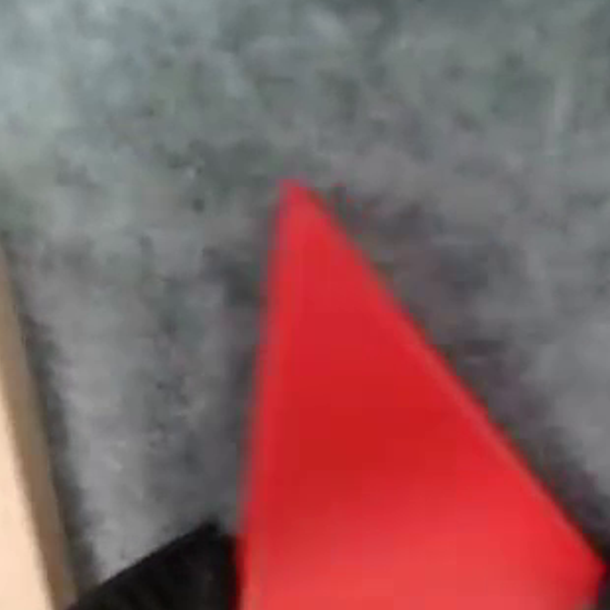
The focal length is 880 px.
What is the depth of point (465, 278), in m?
0.09
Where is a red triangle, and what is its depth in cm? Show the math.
Position in the image: (410, 559)
Opposite edges: (246, 513), (588, 550)
Apparent size = √((588 - 246)² + (550 - 513)²) = 344 px
Real size ≈ 4.4 cm
Depth = focal length · real size / apparent size = 880 · 4.4 / 344 = 11.3 cm
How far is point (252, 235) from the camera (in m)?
0.09
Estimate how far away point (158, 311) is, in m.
0.10
